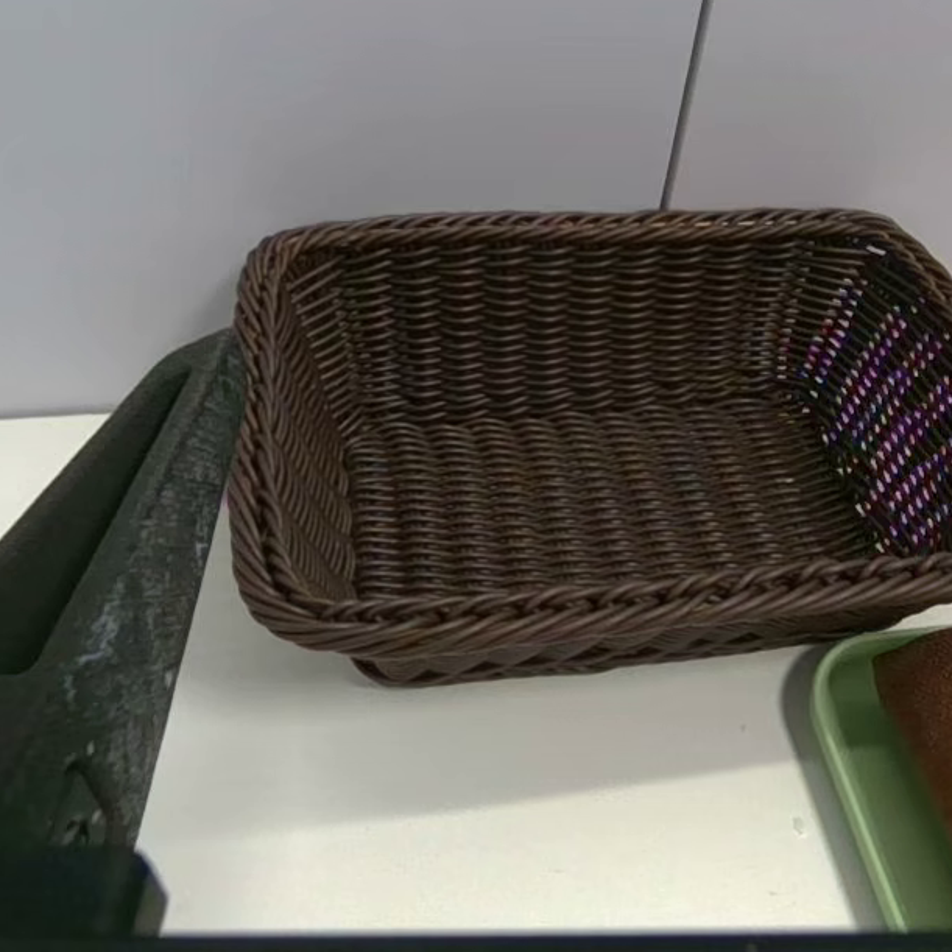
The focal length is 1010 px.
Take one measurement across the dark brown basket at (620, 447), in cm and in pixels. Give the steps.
Actual span ≈ 18.8 cm
Edges: (619, 214), (653, 660)
Apparent span = √((653 − 619)² + (660 − 214)²) = 447 px
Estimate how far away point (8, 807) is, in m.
0.063
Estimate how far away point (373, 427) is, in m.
0.472
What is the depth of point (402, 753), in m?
0.374
